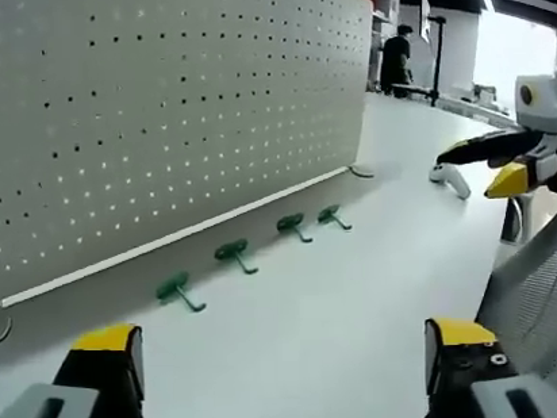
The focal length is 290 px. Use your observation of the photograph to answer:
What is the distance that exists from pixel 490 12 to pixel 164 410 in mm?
6281

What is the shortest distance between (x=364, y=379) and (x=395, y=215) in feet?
0.992

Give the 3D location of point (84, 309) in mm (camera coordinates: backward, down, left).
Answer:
(-248, 113, 213)

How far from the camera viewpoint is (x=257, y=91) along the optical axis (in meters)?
0.365

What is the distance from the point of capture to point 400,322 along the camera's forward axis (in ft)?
0.867

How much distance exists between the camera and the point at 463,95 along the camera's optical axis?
9.925 feet

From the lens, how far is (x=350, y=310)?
0.282 meters

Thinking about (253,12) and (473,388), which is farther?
(253,12)

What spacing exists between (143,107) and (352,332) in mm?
316

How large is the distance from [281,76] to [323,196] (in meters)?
0.220

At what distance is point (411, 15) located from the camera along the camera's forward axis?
4.020 metres

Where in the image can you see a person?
[396, 60]

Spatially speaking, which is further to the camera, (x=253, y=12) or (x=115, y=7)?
(x=253, y=12)

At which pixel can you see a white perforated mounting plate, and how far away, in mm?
(143, 94), 262 mm

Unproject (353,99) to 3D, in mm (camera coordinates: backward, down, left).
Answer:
(-527, -217, -150)

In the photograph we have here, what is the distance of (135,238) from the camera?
0.327m

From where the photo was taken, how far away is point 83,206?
262mm

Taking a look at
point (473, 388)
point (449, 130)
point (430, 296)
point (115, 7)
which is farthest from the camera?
point (449, 130)

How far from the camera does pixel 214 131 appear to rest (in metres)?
0.346
